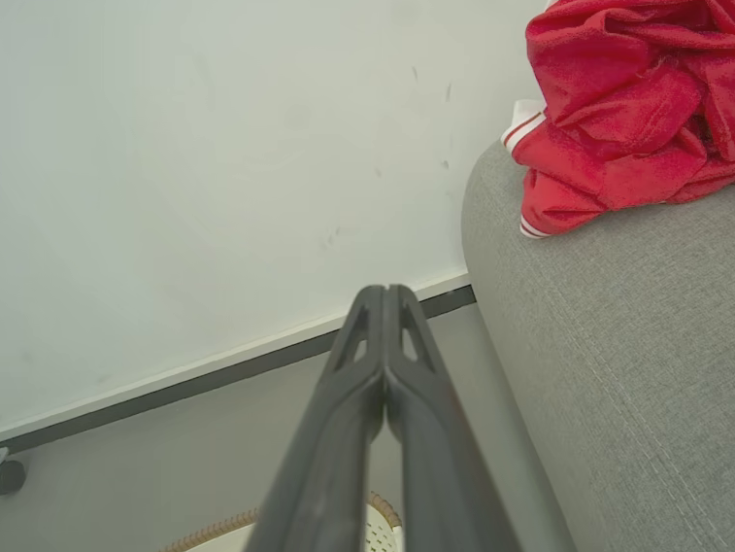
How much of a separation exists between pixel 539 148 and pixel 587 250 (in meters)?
0.081

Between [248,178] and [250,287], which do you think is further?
[250,287]

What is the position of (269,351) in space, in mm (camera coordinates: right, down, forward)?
(-168, 130, 820)

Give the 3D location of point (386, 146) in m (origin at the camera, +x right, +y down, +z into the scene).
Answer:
(0.026, -0.174, 0.636)

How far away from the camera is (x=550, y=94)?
0.300 metres

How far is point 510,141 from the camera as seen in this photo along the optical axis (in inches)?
13.67

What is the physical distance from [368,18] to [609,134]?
37.8cm

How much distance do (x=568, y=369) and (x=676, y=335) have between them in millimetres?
70

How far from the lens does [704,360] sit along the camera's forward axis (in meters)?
0.212

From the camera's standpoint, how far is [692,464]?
195 mm

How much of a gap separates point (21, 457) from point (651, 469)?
3.679 feet

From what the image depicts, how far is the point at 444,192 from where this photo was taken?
0.674 m

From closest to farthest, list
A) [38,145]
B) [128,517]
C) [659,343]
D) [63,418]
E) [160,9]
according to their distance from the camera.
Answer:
[659,343] < [160,9] < [38,145] < [128,517] < [63,418]

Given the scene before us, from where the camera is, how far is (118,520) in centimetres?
73.4

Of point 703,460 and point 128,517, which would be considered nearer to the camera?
point 703,460

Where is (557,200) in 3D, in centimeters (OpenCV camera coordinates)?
(12.6, -5.0, 30.5)

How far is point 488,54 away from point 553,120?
0.324 metres

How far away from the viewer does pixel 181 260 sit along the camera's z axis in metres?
0.728

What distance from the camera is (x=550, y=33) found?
10.61 inches

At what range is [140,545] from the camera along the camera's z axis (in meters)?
0.685

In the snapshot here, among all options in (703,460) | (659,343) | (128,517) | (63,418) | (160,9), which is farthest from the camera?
(63,418)

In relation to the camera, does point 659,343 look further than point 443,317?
No

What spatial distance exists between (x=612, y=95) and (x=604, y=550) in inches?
10.45
